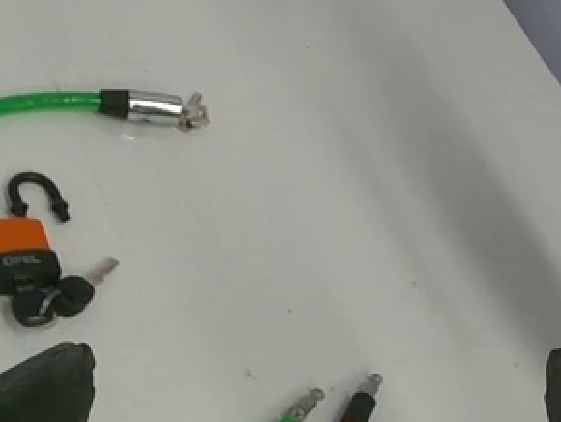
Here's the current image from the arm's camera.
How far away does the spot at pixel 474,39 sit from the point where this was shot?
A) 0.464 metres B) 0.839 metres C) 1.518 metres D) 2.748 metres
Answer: B)
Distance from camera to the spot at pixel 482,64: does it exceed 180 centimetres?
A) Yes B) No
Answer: B)
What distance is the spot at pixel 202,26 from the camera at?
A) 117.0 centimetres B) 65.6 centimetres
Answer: B)
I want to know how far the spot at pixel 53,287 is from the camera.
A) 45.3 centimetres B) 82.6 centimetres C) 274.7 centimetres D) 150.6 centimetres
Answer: A)
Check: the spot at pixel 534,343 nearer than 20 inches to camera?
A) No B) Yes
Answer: A)
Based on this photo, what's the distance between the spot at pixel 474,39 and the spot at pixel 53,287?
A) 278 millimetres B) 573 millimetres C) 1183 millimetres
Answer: B)
